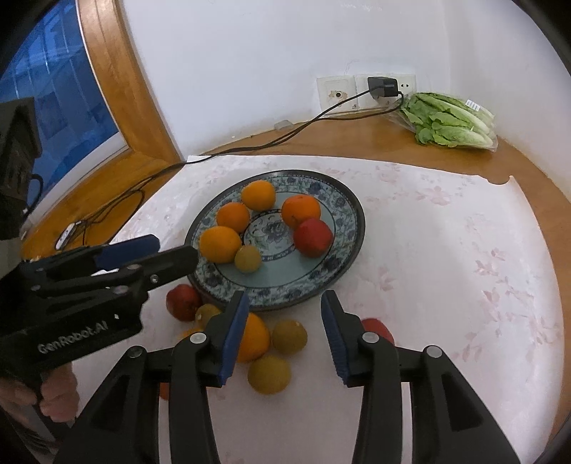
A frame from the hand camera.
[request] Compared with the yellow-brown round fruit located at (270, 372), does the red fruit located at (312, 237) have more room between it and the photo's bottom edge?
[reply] Yes.
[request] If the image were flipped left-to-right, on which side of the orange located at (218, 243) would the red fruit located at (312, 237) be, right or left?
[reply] Left.
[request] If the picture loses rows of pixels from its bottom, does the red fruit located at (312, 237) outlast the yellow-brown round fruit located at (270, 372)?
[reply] Yes.
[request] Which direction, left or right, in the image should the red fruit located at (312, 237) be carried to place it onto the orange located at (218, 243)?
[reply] Left.
